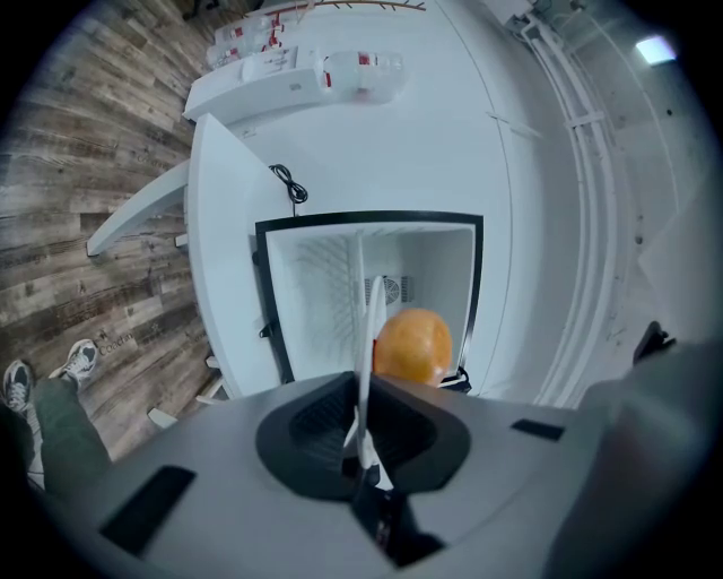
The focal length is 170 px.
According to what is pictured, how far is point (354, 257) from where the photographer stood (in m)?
0.512

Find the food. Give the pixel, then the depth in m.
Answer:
[411, 347], 0.123 m

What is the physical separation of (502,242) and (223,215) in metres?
1.339

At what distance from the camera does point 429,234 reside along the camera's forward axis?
46.8cm

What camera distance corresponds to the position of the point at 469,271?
0.332 metres

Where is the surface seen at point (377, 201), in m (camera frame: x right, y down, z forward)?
(0.084, -0.405, 0.748)

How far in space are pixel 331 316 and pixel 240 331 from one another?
12.55 inches

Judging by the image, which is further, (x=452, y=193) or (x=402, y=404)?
(x=452, y=193)

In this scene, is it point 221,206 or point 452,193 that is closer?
point 221,206

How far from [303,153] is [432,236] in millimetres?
714

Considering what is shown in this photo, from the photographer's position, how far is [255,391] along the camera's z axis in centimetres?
27.0

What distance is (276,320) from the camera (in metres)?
0.330

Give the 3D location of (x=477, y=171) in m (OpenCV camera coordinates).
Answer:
(0.680, -0.678, 0.758)

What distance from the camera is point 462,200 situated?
31.07 inches

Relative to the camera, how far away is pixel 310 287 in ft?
1.716

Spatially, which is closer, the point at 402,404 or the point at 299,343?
the point at 402,404

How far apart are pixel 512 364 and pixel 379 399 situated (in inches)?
78.47

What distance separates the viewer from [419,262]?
20.73 inches
